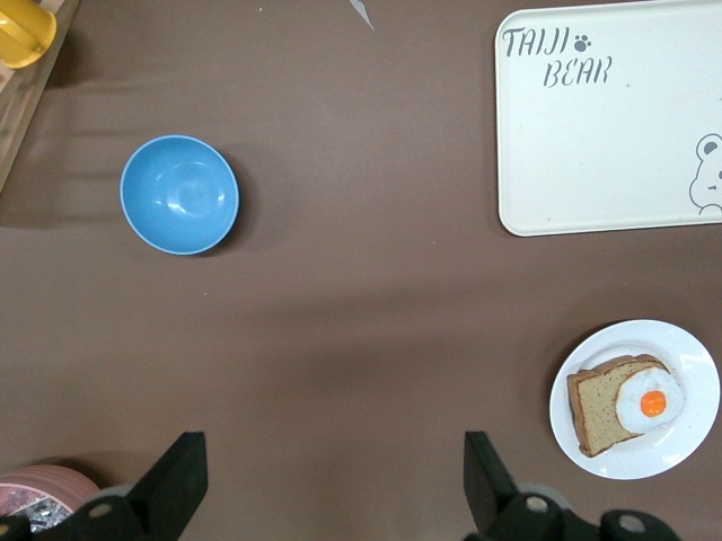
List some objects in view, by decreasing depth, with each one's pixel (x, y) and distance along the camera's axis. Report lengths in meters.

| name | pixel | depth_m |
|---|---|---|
| white plate | [688, 360] | 0.560 |
| bread slice | [592, 393] | 0.550 |
| fried egg | [649, 399] | 0.545 |
| pink bowl | [68, 487] | 0.535 |
| blue bowl | [177, 193] | 0.531 |
| white rectangular tray | [609, 116] | 0.528 |

